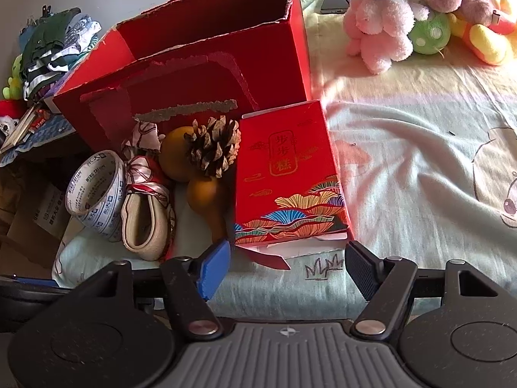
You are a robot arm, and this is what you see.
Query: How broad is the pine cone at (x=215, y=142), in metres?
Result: 0.039 metres
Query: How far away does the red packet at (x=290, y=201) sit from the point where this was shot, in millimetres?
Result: 195 millimetres
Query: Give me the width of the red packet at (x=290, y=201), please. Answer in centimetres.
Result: 7.5 centimetres
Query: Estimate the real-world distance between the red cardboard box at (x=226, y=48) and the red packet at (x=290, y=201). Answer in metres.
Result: 0.129 metres
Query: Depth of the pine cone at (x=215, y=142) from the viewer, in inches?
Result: 8.6 inches
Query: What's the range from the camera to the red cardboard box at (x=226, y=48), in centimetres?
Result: 20.8 centimetres
